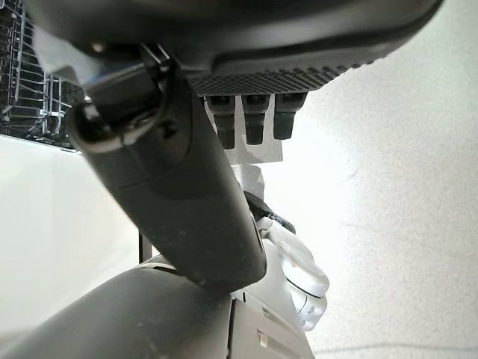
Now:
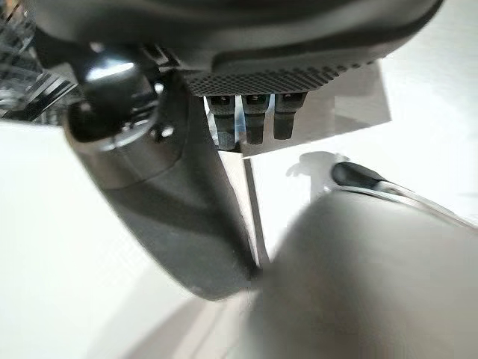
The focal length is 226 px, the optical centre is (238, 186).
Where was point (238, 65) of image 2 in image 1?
on the gripper
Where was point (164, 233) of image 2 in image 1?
on the gripper
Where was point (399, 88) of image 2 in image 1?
[296, 137]
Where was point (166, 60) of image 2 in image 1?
on the gripper
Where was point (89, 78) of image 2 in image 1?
on the gripper
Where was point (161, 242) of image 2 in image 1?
on the gripper
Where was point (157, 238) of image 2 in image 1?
on the gripper
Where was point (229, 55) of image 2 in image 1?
on the gripper
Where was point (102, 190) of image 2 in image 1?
on the gripper
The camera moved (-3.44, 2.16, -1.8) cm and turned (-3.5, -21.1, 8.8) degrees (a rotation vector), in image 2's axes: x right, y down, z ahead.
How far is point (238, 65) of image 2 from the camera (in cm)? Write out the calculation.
Match in image 1: it moves with the camera, so can't triangulate
Depth ≈ 6.0 cm
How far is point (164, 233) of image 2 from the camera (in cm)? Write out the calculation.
Match in image 1: it moves with the camera, so can't triangulate
Depth ≈ 6.7 cm
